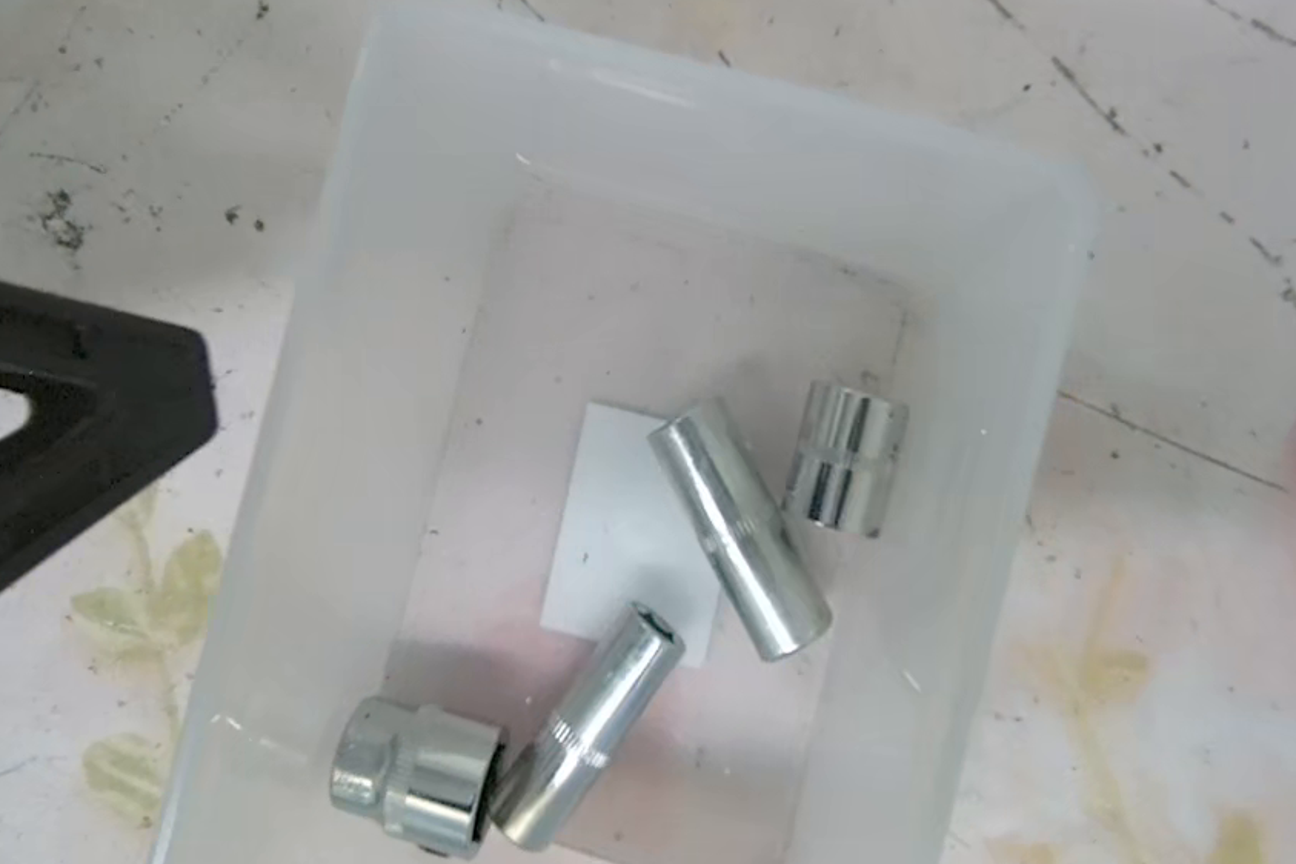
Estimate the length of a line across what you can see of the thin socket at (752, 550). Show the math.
Physical size: about 5.0 cm
Edge pixels: (684, 414), (801, 648)
Size in the image = sqrt((801 - 684)^2 + (648 - 414)^2) = 262 px
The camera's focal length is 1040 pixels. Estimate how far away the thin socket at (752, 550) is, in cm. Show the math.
Distance = focal length * physical size / size in the image = 1040 * 5.0 / 262 = 19.8 cm
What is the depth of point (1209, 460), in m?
0.212
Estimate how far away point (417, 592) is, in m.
0.220
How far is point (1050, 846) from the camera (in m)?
0.211
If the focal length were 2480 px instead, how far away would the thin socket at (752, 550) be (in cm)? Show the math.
Distance = focal length * physical size / size in the image = 2480 * 5.0 / 262 = 47.3 cm
